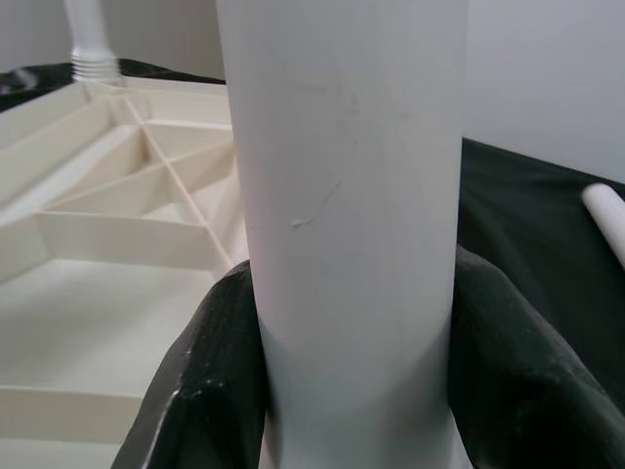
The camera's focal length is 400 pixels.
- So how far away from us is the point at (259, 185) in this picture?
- 6.2 cm
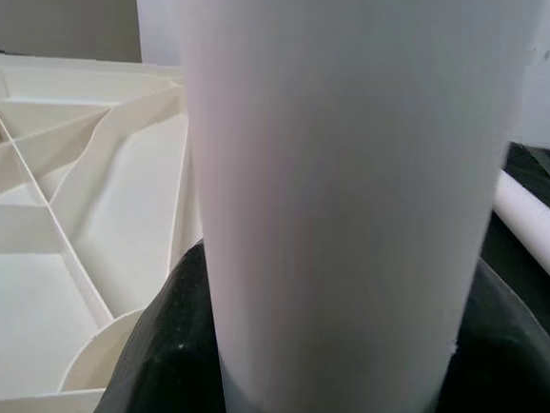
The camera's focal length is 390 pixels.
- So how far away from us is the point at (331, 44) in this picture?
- 3.8 cm
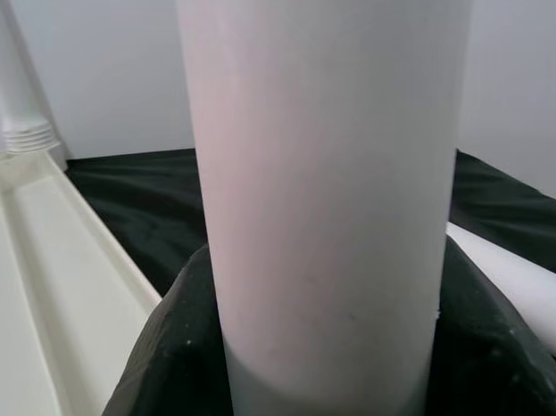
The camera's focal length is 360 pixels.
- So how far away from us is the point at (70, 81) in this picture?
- 40.3 cm
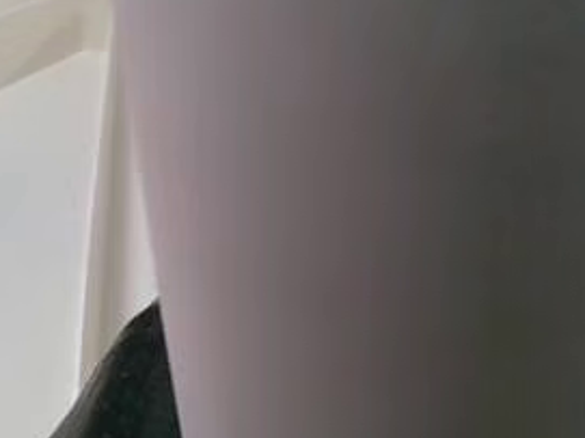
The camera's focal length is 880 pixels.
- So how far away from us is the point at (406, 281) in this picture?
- 5.0 cm
